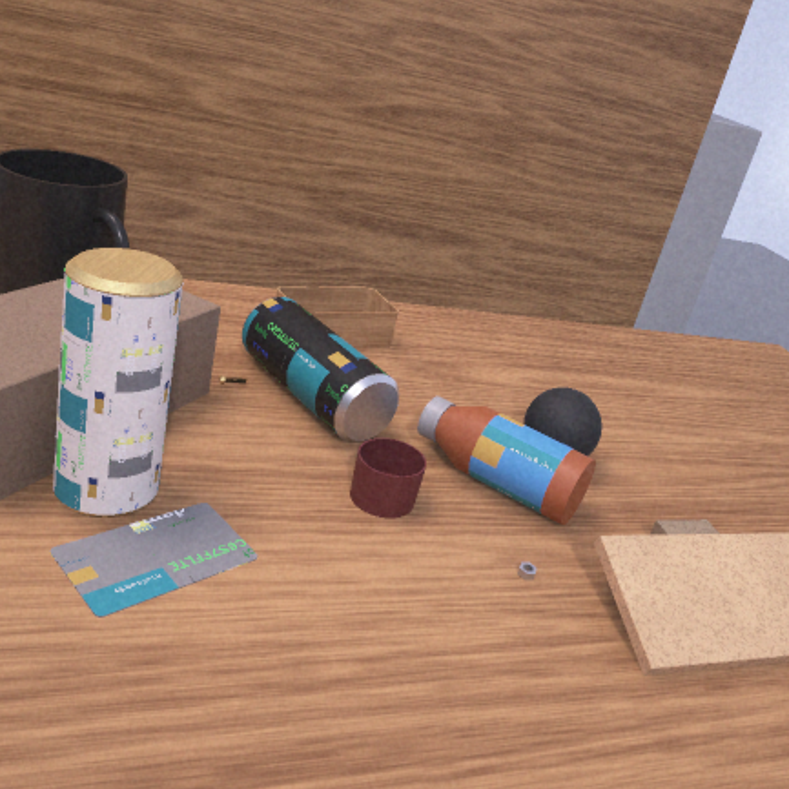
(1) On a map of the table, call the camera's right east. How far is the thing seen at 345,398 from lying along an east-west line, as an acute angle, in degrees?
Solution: 52 degrees
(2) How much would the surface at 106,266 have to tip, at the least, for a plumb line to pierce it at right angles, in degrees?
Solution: 0 degrees
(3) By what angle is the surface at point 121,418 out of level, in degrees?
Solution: 90 degrees
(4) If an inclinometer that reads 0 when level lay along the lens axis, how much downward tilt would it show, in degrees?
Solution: 27 degrees
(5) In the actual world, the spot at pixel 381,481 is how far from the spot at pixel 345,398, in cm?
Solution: 7 cm
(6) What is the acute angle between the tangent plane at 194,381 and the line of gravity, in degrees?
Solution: 0 degrees
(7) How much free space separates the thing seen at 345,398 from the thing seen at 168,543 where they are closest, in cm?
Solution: 10 cm
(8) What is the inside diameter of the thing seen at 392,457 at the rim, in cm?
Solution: 4 cm
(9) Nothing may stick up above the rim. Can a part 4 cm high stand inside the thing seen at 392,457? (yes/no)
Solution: no
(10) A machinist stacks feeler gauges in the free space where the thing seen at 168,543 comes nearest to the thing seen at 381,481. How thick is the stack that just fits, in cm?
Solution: 8 cm
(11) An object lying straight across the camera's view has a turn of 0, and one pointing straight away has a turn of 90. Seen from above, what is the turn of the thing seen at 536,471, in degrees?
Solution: 34 degrees
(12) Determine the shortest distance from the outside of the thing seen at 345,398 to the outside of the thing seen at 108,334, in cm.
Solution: 12 cm
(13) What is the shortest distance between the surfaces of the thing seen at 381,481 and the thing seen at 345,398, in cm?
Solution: 3 cm
